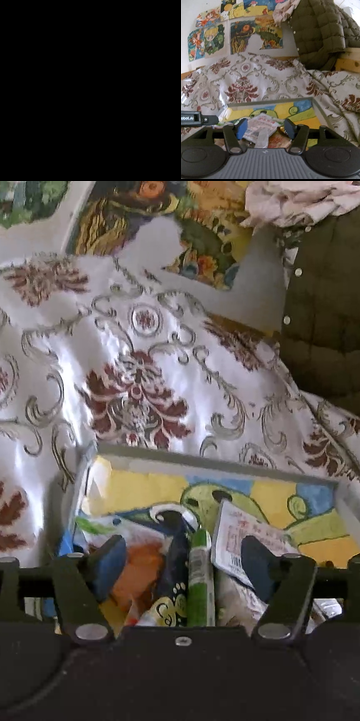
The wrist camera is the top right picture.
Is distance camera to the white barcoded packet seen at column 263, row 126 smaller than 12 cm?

No

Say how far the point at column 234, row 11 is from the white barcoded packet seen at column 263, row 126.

About 111.3 cm

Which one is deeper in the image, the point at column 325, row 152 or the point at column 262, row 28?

The point at column 262, row 28

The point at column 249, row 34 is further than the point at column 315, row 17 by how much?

About 39.4 cm

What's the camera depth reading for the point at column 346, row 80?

About 34.5 cm

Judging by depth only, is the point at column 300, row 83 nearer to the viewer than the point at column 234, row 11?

Yes

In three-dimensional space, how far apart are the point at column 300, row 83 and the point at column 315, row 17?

About 45.9 cm

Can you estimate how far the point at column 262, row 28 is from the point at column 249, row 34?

About 14.6 cm

